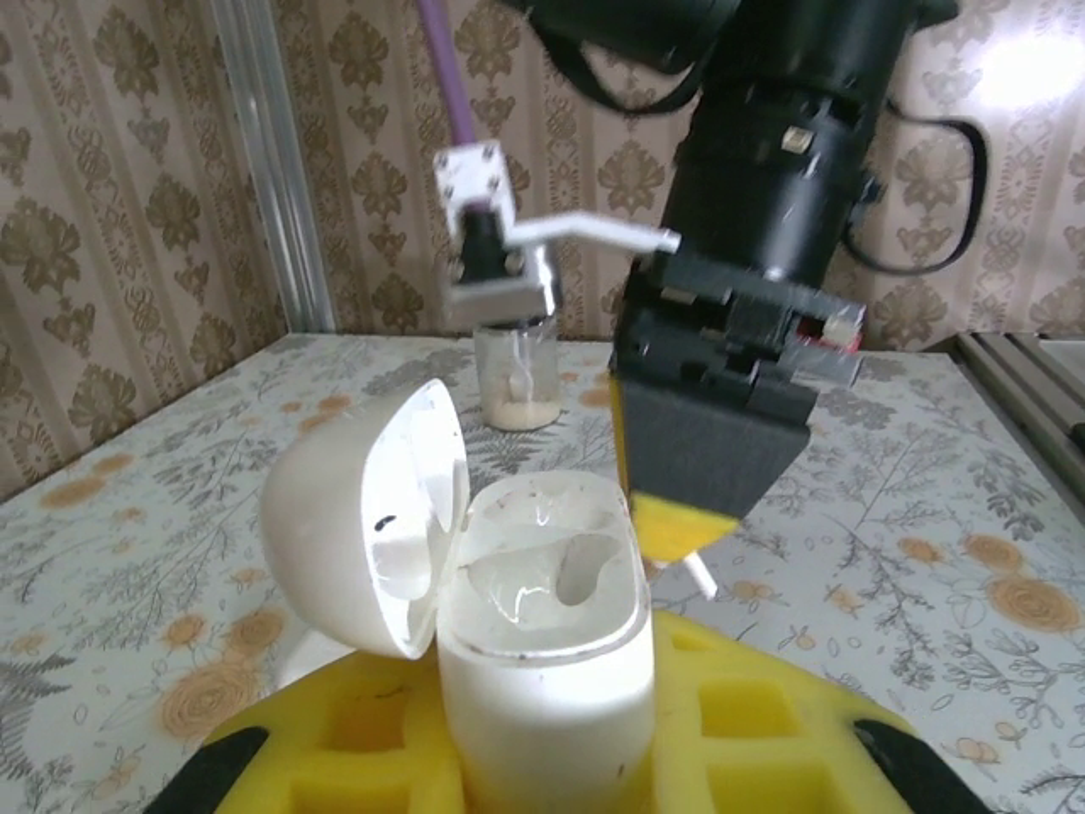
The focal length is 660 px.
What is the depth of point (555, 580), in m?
0.068
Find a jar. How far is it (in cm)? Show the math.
Position in the image: (514, 355)
Edges: (478, 378), (558, 373)
Size in pixels = sqrt((558 - 478)^2 + (378 - 373)^2) = 80 px
Actual size: about 6.3 cm
Depth = focal length * actual size / size in pixels = 660 * 6.3 / 80 = 52.0 cm
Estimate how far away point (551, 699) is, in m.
0.053
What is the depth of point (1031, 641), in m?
0.305
